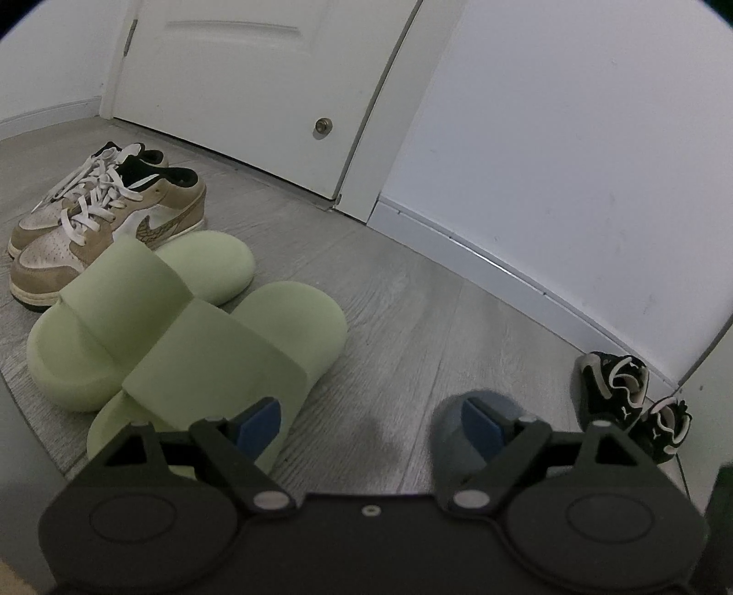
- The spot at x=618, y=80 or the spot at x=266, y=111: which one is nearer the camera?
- the spot at x=618, y=80
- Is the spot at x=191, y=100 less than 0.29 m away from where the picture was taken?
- no
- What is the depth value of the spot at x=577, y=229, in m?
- 0.471 m
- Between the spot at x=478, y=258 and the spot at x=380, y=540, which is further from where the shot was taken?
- the spot at x=478, y=258
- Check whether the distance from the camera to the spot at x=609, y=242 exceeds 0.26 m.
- yes
